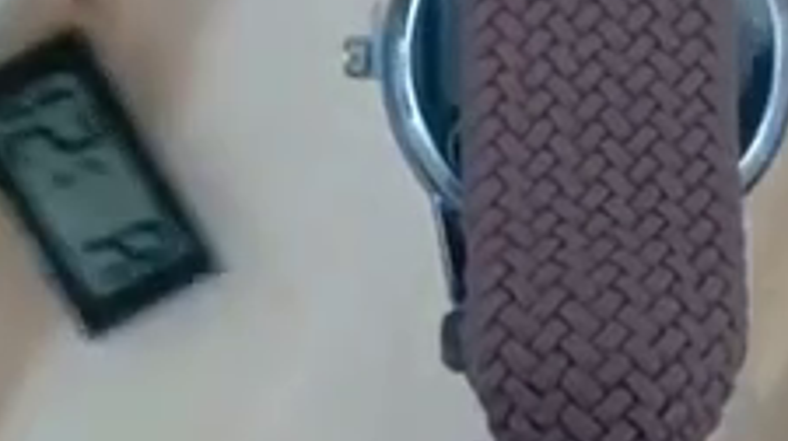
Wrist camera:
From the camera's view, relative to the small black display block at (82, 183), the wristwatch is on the right.
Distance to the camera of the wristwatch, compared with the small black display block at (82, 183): closer.
